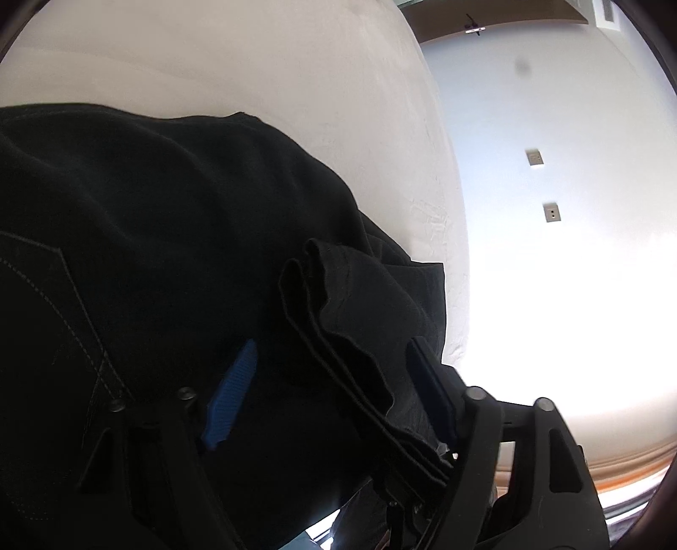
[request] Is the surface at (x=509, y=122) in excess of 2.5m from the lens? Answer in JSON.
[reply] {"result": false}
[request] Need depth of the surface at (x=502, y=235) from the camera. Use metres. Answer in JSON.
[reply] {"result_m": 1.260}
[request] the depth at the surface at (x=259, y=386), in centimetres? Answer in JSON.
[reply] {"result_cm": 11.7}
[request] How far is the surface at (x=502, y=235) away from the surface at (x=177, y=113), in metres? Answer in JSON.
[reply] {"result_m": 1.568}
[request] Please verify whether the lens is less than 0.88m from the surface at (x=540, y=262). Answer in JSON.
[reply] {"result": false}
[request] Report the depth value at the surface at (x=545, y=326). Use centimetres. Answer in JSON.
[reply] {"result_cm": 109.3}
